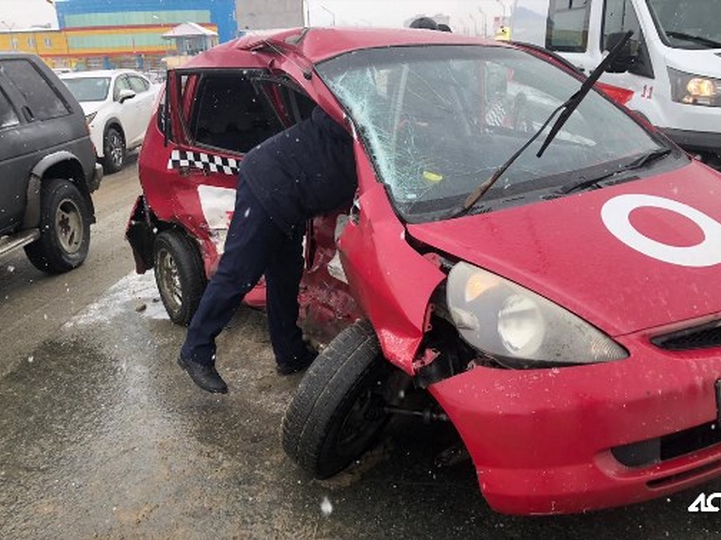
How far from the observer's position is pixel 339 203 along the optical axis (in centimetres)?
294

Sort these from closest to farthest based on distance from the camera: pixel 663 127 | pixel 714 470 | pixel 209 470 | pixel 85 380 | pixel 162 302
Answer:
pixel 714 470 → pixel 209 470 → pixel 85 380 → pixel 162 302 → pixel 663 127

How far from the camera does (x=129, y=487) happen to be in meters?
2.68

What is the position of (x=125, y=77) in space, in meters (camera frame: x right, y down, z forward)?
(-3.96, -3.24, 11.32)

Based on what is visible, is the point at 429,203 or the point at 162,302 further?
the point at 162,302

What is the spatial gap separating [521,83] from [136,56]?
46.7 meters

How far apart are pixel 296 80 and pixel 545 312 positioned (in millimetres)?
1455

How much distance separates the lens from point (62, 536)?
2.43 meters

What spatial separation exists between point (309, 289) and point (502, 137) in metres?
1.17

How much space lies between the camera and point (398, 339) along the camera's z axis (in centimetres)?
212

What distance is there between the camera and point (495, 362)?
6.40ft

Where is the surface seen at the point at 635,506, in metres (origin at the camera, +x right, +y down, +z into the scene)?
(0.98, 0.84, 2.44)

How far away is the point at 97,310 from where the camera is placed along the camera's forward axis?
4619 mm

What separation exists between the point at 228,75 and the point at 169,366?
5.32 feet

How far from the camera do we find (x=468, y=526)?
2383 millimetres

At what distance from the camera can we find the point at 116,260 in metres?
5.77

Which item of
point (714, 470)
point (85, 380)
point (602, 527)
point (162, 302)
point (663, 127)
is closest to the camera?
point (714, 470)

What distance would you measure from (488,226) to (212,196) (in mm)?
2033

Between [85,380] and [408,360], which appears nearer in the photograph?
[408,360]

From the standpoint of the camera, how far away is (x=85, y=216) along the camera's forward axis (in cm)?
573

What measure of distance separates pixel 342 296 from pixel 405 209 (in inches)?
34.0

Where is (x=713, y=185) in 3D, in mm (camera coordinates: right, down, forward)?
(1364, -330, 2656)

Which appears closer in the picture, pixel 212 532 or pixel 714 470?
pixel 714 470
